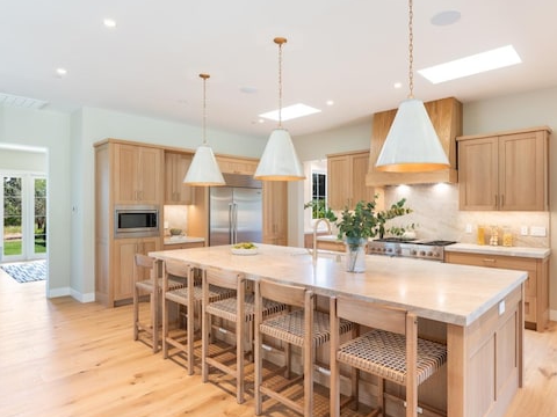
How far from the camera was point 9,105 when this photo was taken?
5.38 meters

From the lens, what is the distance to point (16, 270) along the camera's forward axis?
8.01 m

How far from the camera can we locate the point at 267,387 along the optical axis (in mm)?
2721

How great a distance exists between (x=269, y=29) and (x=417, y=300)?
236cm

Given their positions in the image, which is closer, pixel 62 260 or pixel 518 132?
pixel 518 132

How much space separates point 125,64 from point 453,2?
3.07 meters

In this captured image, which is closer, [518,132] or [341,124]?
[518,132]

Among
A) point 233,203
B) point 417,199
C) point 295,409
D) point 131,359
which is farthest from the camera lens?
point 233,203

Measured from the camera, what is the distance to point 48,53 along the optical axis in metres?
3.55

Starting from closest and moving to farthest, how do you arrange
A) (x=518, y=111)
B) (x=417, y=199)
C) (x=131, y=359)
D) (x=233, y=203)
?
(x=131, y=359)
(x=518, y=111)
(x=417, y=199)
(x=233, y=203)

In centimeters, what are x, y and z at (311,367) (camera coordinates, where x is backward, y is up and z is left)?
(-216, -95, -21)

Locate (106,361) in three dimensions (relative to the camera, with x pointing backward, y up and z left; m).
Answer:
(-3.40, -1.36, 1.51)

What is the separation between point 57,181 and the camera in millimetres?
5818

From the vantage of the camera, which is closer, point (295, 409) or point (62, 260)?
point (295, 409)

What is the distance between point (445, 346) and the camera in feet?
6.33

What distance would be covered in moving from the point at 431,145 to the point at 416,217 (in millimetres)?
3466

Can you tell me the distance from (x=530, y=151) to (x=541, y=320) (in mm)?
1905

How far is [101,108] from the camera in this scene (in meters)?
5.51

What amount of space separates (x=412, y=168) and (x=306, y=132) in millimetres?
4539

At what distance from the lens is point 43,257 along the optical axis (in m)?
9.82

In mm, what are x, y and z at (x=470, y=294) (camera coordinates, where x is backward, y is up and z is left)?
(-1859, -466, -1040)

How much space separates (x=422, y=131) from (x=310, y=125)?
432cm

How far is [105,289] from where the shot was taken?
528cm
